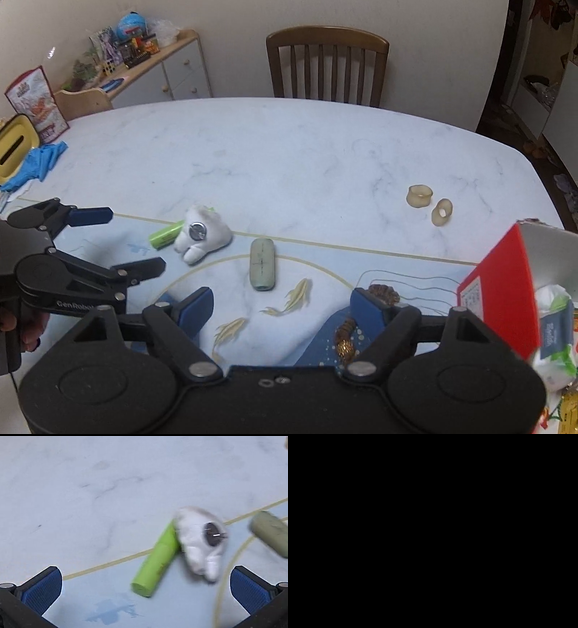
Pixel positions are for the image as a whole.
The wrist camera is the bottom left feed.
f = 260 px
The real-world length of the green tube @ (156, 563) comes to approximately 6 cm.
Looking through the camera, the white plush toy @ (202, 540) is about 19 cm away.
